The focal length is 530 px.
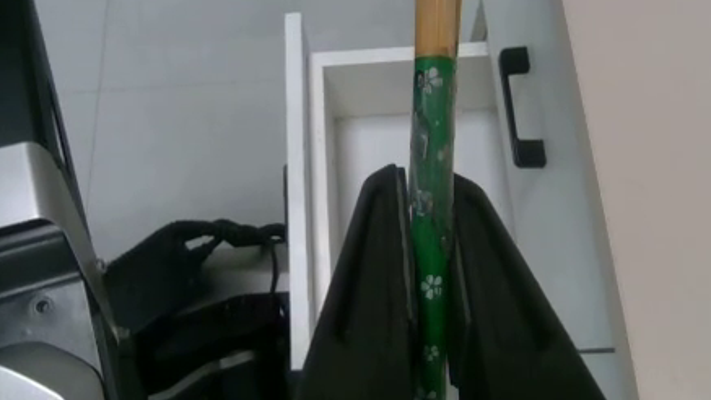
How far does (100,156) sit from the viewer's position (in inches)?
49.88

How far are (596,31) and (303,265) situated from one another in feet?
1.08

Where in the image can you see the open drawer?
(350, 64)

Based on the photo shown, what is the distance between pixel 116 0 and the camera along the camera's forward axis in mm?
1384

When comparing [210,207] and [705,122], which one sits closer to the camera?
[705,122]

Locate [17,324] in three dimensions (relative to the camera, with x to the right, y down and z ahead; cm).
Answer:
(-19.2, 7.1, 31.0)

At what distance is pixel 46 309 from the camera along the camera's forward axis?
0.32 metres

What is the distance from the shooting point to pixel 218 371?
85.4 cm

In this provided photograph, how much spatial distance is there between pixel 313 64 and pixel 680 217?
443mm

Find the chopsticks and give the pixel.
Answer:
[436, 8]

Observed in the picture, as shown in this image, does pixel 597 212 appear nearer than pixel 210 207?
Yes

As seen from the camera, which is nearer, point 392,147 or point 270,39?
point 392,147

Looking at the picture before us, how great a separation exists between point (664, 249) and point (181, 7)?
4.372ft

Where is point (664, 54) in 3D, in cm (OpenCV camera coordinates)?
(18.0, -8.5, 29.8)

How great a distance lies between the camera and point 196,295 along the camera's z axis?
847 millimetres

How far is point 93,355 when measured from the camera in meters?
0.31

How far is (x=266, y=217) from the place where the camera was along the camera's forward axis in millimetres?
1165

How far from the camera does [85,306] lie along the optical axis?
31.9cm

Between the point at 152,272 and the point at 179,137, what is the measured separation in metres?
0.50
